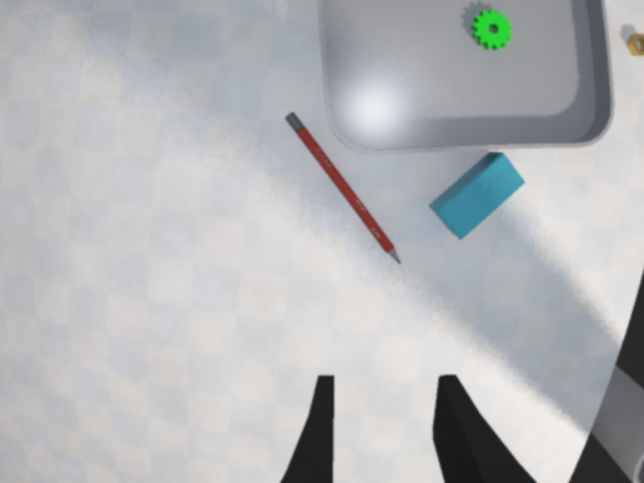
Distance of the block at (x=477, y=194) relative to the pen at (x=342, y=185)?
4.0 inches
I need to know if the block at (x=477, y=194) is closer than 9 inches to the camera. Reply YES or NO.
NO
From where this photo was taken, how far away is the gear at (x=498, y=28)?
12.9 inches
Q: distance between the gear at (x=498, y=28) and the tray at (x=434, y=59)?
2.3 inches
